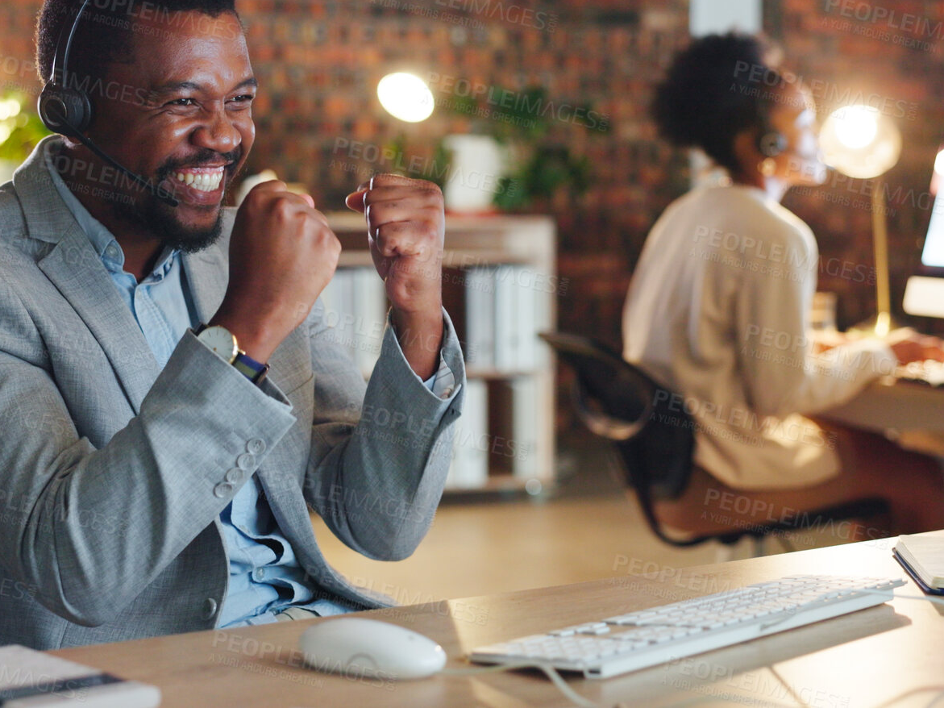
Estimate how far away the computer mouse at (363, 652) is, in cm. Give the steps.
Edge pixels: (298, 640), (446, 659)
Real span ≈ 9.8 cm
Span in pixels = √((446 − 298)² + (659 − 640)²) = 149 px
Focal length ≈ 1290 px
Distance from the camera = focal length × real span / span in pixels = 1290 × 9.8 / 149 = 84.8 cm
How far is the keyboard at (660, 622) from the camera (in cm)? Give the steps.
Edge pixels: (531, 664), (901, 578)
Real span ≈ 27.0 cm
Span in pixels = √((901 − 531)² + (664 − 578)²) = 380 px
Distance from the camera = focal length × real span / span in pixels = 1290 × 27.0 / 380 = 91.7 cm
